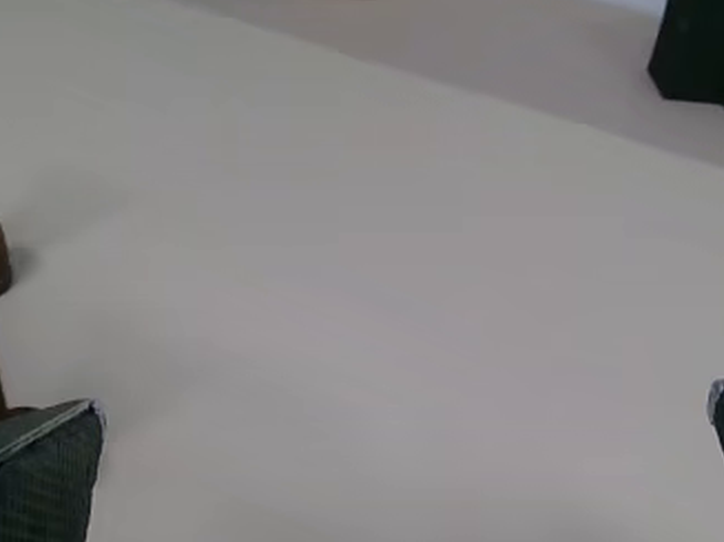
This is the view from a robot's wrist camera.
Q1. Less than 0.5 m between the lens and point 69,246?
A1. yep

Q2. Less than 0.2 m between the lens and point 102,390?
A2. nope

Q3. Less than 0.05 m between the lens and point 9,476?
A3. nope

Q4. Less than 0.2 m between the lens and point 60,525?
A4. yep

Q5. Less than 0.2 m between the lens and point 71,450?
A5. yep

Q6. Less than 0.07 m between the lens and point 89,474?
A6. nope

